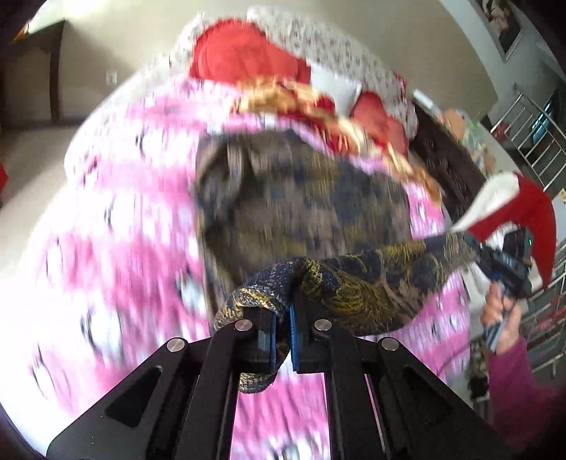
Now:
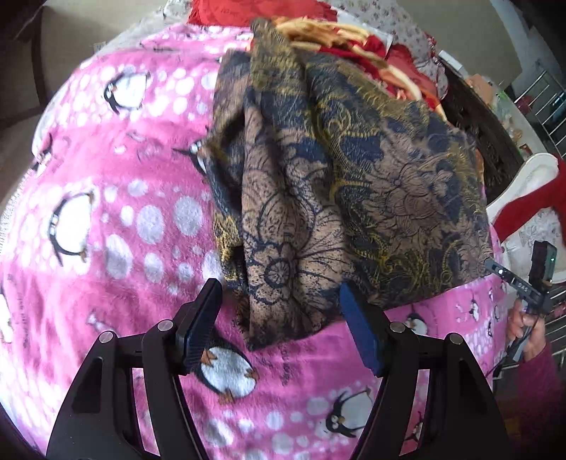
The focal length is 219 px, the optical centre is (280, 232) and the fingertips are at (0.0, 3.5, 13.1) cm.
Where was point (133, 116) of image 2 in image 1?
[154, 162]
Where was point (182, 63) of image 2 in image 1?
[184, 127]
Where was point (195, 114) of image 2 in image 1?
[191, 166]
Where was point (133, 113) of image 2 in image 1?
[155, 159]
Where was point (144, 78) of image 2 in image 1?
[160, 137]
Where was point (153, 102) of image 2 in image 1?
[167, 154]
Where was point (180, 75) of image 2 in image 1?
[183, 137]
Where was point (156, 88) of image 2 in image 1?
[168, 145]
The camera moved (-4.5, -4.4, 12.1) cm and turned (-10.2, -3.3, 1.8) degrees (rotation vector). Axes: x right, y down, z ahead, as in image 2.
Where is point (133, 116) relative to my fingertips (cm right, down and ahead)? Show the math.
In image 1: (154, 162)
Lens distortion: too large to triangulate
Depth by eye ≈ 13.8 cm
Right of the camera ≈ -12.7 cm
Down from the camera ≈ -10.0 cm
Offset = (right, down, depth) - fingertips = (-12.7, -10.0, 13.8) - (0.0, 3.5, 13.1) = (-12.7, -13.5, 0.7) cm
Would the fingertips close on that exact spot? no
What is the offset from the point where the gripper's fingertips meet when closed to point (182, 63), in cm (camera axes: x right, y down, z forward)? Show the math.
In image 1: (184, 127)
Lens distortion: too large to triangulate
Depth by eye ≈ 15.0 cm
Right of the camera ≈ -9.5 cm
Down from the camera ≈ -16.4 cm
Offset = (right, down, depth) - fingertips = (-9.5, -16.4, 15.0) - (0.0, 3.5, 13.1) = (-9.5, -19.9, 1.9) cm
Would the fingertips close on that exact spot? no
